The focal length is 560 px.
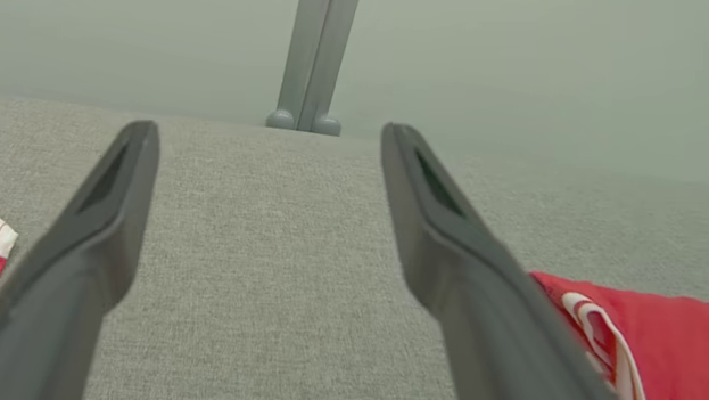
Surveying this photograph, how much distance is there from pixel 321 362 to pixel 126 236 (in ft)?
0.667

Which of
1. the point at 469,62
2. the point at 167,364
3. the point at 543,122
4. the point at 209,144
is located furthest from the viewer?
the point at 543,122

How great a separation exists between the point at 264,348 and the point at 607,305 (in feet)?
0.541

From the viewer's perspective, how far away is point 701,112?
956mm

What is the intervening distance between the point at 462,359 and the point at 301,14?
0.684 meters

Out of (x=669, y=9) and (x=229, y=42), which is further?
(x=669, y=9)

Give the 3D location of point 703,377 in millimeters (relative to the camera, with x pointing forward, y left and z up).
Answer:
(297, -157, -79)

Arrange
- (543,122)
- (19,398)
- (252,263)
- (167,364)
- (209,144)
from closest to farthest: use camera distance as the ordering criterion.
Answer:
1. (19,398)
2. (167,364)
3. (252,263)
4. (209,144)
5. (543,122)

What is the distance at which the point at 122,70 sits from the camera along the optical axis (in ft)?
2.253

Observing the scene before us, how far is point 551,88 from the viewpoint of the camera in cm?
86.2

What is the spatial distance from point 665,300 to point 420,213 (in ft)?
0.936

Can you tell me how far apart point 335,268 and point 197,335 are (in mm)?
91

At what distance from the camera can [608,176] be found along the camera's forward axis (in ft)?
1.874

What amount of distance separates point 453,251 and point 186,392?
0.624 feet

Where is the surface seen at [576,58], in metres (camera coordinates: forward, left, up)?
(0.841, -0.314, 0.204)

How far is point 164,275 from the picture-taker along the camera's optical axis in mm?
281

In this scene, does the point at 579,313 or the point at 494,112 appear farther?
the point at 494,112

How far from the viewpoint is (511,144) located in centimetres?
90.1

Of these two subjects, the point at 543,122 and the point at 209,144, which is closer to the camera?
the point at 209,144

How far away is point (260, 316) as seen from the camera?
280 mm

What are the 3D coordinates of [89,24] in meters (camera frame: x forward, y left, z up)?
(0.641, 0.335, 0.221)

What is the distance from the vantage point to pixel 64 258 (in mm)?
70

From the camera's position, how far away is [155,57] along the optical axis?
2.260ft
